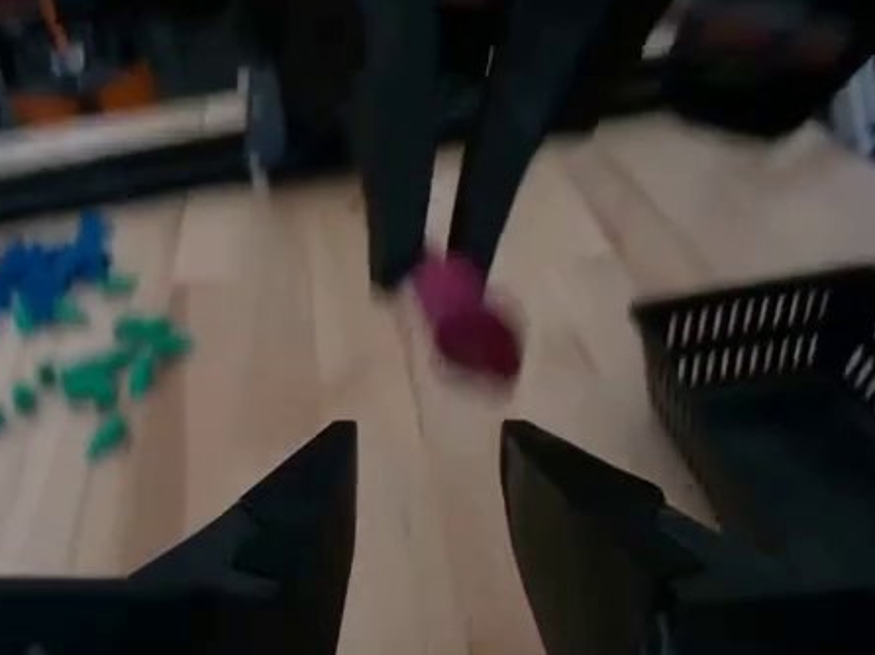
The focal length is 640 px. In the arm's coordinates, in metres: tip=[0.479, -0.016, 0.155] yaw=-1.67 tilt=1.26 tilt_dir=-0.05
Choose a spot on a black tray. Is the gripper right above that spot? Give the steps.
Black tray: pixel (830, 395)
Going straight down, the gripper lands at: (441, 451)
Offset right in the image ≈ 0.173 m
Offset up in the image ≈ 0.136 m
Image right, in the arm's axes = (cos(yaw), sin(yaw)) = (cos(-1.67), sin(-1.67)) = (-0.099, -0.995)
Image up, in the arm's axes = (-sin(yaw), cos(yaw)) = (0.995, -0.099)
Move = offset right * image right + offset up * image up = 0.173 * (-0.099, -0.995) + 0.136 * (0.995, -0.099) = (0.118, -0.186) m
New position = tip + move = (0.479, -0.016) + (0.118, -0.186) = (0.597, -0.202) m
Length of the move = sqrt(0.118^2 + (-0.186)^2) = 0.220 m
Lined up (within 0.02 m)? 0.220 >= 0.02, so no
